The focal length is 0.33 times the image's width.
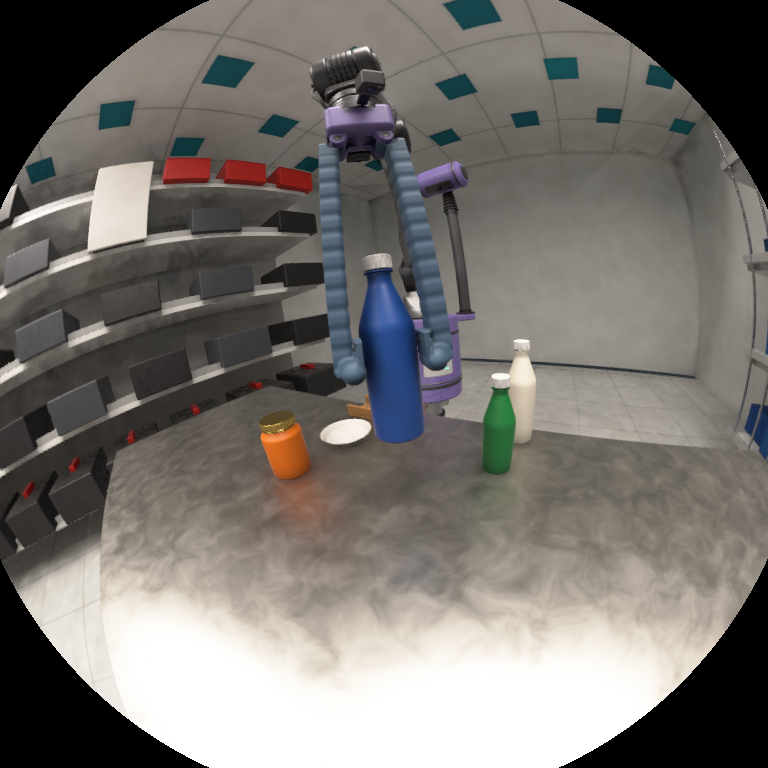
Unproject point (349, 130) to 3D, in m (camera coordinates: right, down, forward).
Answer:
(-0.037, -0.273, 0.175)

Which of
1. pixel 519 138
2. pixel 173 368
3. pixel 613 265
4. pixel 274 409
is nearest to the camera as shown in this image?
pixel 274 409

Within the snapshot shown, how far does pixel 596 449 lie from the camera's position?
0.394 m

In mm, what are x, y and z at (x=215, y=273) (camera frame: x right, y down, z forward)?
(-1267, -831, 1494)

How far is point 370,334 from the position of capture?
265 millimetres

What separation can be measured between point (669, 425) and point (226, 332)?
4574 millimetres

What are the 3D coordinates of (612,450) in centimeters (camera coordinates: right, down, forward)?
(48.5, 14.1, 37.2)

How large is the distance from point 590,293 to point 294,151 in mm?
4777

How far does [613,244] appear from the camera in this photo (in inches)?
90.05

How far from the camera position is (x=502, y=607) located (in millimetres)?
184

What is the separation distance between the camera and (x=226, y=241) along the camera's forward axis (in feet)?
5.357

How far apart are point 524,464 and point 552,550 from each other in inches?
8.09

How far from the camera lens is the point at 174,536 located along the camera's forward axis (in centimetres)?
30.3

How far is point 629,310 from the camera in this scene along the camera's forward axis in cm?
247.0

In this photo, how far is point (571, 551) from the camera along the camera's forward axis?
0.722 ft

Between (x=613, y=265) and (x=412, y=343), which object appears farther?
(x=613, y=265)

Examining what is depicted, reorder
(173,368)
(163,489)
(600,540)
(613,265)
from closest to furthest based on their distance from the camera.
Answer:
(600,540) < (163,489) < (173,368) < (613,265)

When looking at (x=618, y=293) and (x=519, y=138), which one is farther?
(x=618, y=293)

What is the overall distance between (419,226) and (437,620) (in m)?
0.424

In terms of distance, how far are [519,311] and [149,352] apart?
16.273ft

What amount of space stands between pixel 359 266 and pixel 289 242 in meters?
2.626

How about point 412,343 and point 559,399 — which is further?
point 559,399

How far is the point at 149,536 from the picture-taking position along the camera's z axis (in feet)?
0.936
